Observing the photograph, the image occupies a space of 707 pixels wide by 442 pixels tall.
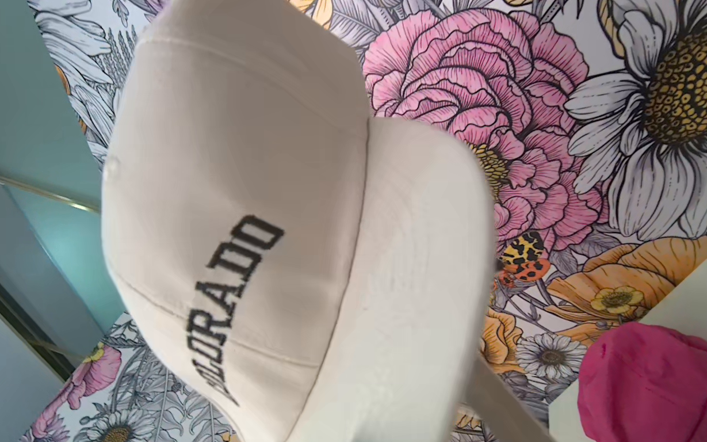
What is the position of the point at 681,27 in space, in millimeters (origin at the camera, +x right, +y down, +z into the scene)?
(293, -160, 347)

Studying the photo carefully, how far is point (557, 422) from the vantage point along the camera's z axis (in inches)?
26.34

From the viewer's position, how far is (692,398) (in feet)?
1.194

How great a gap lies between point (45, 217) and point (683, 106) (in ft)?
4.585

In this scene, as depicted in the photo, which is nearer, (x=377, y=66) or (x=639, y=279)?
(x=377, y=66)

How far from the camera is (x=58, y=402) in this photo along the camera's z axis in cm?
72.6

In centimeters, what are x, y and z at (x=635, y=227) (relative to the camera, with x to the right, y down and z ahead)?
(35.2, 0.8, 47.1)

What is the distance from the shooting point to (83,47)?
1.861ft

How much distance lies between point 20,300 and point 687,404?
6.657ft

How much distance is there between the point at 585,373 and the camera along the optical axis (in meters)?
0.493

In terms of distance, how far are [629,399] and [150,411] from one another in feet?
2.535

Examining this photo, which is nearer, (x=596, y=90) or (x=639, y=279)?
(x=596, y=90)

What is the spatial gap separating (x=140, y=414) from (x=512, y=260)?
71.3 cm

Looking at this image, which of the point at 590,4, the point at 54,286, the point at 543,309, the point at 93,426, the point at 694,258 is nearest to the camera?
the point at 590,4

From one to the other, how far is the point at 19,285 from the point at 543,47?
71.91 inches

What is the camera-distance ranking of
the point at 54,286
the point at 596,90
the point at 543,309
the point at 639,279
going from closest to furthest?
the point at 596,90, the point at 639,279, the point at 543,309, the point at 54,286

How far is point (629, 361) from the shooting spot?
0.423 m

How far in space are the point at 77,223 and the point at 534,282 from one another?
1.141 metres

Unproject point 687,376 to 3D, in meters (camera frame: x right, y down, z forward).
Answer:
(0.338, 0.146, 0.370)

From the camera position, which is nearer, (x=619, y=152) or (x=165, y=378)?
(x=619, y=152)

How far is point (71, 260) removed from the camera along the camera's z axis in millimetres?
1211

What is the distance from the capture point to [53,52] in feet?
1.930

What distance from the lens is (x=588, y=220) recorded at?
48.3 centimetres
